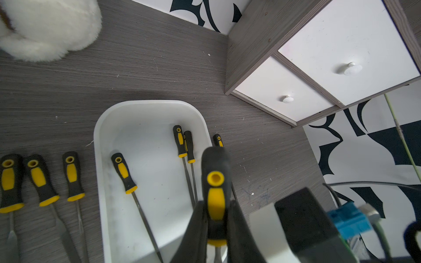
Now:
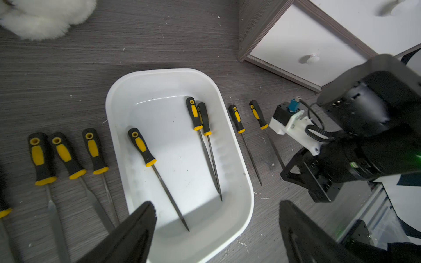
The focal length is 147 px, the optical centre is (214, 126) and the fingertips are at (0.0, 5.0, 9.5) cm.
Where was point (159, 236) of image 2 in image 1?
out of view
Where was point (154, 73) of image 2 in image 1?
[145, 103]
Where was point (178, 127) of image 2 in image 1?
[163, 153]
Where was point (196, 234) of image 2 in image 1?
out of view
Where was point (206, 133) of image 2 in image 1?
[190, 161]
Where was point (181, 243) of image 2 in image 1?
out of view
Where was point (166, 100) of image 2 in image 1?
[154, 126]
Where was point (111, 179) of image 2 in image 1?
[86, 206]
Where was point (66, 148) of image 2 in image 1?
[41, 171]
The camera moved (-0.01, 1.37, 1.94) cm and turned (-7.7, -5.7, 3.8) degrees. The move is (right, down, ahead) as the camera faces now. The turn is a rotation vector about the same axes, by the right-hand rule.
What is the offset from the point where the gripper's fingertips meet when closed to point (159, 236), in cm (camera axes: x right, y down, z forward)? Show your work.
In image 1: out of view, so can't triangulate
Estimated depth ≈ 20.9 cm
Right of the camera ≈ -7.9 cm
Down from the camera ≈ 14.6 cm
Offset = (right, down, depth) - fingertips = (-7.9, 14.6, 20.9) - (0.0, 5.0, 9.5) = (-7.9, 9.6, 11.4) cm
If I closed now, would that point be between the fingertips? no
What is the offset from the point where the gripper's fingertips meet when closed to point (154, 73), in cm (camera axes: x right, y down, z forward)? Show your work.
In image 1: (145, 103)
Lens distortion: small, but non-square pixels can throw off triangulation
Estimated depth ≈ 21.3 cm
Right of the camera ≈ -8.7 cm
Down from the camera ≈ -7.2 cm
Offset = (right, down, depth) - fingertips = (-8.7, -7.2, 21.3) - (0.0, 5.0, 9.5) = (-8.7, -12.2, 11.8) cm
If I closed now, would that point be between the fingertips? no
